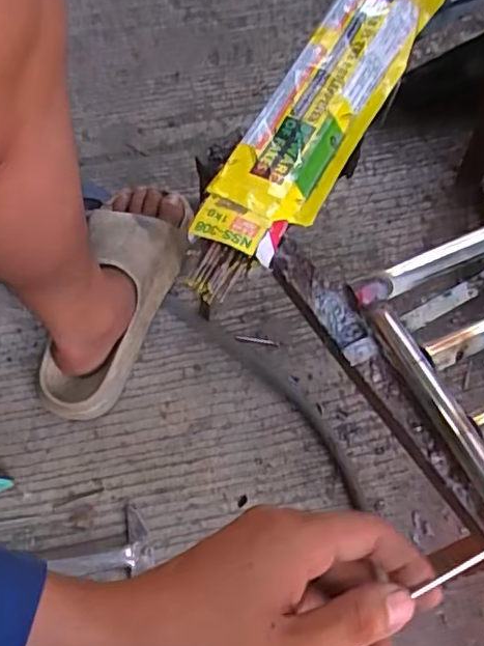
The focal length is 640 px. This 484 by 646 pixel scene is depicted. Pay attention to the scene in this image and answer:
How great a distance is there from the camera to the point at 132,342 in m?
0.726

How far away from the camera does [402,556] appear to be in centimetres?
30.0

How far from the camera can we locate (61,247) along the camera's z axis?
1.439 ft

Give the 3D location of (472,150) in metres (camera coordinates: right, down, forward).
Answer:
(0.297, -0.222, 0.827)

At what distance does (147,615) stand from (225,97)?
2.622 feet

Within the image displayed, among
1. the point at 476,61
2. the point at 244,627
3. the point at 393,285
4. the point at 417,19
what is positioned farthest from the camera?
the point at 476,61

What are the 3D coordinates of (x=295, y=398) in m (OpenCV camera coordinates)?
(0.061, 0.086, 0.726)

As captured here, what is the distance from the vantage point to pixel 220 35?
0.964 metres

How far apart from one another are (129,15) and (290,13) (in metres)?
0.256

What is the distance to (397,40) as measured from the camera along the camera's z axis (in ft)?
1.759

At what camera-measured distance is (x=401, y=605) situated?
292 millimetres

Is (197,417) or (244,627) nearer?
(244,627)

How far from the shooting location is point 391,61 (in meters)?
0.526

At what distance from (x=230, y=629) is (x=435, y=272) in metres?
0.291

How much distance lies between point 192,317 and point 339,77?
351 millimetres

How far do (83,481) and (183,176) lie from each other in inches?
16.30

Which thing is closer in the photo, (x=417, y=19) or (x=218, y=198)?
(x=218, y=198)

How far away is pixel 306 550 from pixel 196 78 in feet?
2.652

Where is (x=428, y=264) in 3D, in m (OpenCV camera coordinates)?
(0.130, -0.041, 0.449)

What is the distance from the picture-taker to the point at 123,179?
33.80 inches

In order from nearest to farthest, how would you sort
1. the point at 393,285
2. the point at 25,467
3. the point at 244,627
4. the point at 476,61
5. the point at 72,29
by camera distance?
the point at 244,627 < the point at 393,285 < the point at 25,467 < the point at 476,61 < the point at 72,29

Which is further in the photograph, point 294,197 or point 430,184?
point 430,184

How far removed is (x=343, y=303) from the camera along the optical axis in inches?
17.75
